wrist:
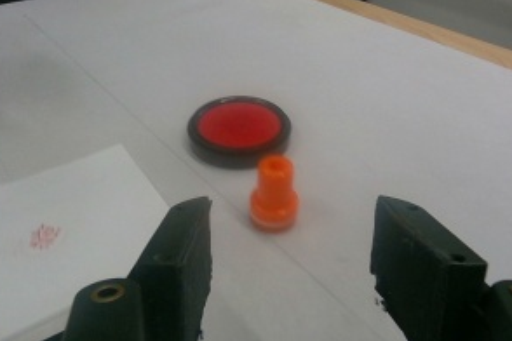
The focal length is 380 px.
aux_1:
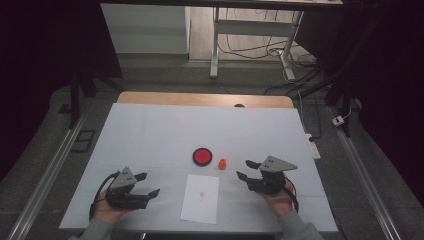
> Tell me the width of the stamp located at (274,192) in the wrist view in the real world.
22 millimeters
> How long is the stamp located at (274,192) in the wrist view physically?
39 millimeters
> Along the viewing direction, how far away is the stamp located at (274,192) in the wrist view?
185 millimeters
